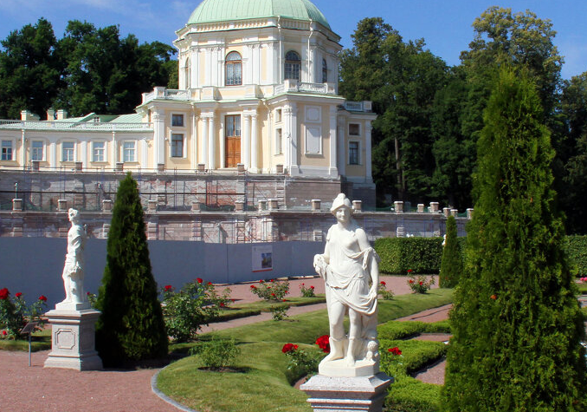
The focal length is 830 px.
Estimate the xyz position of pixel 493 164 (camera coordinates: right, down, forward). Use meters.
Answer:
(1.95, -0.41, 8.26)

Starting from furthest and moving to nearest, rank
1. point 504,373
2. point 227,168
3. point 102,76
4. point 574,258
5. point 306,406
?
point 102,76 → point 227,168 → point 574,258 → point 306,406 → point 504,373

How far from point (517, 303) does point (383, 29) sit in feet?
245

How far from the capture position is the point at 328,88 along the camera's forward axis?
58.0 meters

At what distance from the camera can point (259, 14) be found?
57.5 metres

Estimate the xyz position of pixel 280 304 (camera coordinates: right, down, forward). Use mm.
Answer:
(-433, 3324, 28292)

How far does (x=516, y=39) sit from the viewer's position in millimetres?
64836

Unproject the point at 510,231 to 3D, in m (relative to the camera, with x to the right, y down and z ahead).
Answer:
(2.08, 0.24, 8.11)

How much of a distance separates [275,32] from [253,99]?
4.78m

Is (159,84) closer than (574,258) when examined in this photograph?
No

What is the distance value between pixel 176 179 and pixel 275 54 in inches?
499

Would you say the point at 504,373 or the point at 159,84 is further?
the point at 159,84

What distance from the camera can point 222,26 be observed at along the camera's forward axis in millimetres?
57615

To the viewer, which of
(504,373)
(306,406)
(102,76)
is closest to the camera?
(504,373)

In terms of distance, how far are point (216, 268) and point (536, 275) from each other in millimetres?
28300

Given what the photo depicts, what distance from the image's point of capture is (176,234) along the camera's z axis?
44.1 metres

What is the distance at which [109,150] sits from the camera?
201 feet

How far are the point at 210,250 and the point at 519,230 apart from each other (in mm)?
27619

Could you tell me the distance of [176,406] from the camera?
41.0 feet

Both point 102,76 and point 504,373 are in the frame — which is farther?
point 102,76

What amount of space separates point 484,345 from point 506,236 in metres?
1.07

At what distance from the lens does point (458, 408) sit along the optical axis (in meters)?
8.08

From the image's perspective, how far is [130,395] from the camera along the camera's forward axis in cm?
1332
